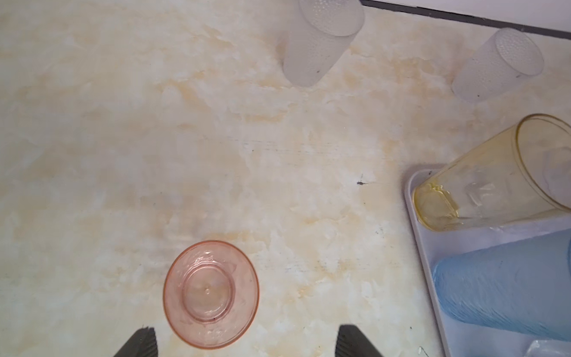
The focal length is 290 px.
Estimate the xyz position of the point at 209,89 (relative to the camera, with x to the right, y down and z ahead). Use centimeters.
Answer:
(-9.9, -10.7, 36.0)

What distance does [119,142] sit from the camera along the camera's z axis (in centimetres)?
30.2

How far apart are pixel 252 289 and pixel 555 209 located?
0.246 m

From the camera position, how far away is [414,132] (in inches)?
17.13

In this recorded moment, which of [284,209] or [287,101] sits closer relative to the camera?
[284,209]

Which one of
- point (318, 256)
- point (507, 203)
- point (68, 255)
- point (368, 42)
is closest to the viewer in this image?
point (68, 255)

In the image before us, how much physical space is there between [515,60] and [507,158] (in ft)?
0.771

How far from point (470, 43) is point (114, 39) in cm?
56.4

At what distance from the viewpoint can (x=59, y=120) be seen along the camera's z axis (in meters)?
0.289

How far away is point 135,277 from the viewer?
26.6cm

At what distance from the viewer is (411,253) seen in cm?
37.0

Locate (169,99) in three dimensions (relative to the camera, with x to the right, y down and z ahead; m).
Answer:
(-0.143, -0.092, 0.339)

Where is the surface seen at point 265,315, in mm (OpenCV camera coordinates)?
(-22, 130, 294)

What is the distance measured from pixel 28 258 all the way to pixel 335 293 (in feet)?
1.020

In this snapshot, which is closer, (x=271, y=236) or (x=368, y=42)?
(x=271, y=236)

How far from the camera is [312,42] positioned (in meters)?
0.327

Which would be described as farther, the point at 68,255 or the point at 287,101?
the point at 287,101

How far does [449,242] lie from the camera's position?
386 millimetres

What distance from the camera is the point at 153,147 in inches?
12.32

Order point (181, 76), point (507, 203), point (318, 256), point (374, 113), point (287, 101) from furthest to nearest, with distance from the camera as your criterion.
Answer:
point (374, 113) > point (287, 101) > point (181, 76) > point (318, 256) > point (507, 203)

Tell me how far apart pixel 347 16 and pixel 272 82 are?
0.114m

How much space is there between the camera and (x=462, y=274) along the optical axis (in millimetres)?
322

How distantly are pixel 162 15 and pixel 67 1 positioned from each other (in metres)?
0.121
